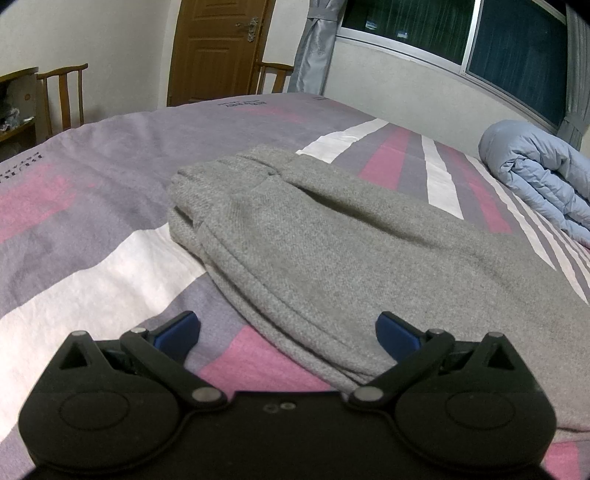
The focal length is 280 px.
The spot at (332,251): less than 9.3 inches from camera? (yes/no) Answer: Yes.
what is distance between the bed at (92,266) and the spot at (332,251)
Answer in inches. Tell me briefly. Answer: About 6.0 inches, straight-line.
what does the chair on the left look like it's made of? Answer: brown wood
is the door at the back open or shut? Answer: The door looks shut.
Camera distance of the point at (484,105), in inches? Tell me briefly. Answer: Roughly 44.2 inches.
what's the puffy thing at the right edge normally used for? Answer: It's a quilt, used to keep someone warm in bed.
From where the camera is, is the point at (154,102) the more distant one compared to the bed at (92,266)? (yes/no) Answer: Yes.
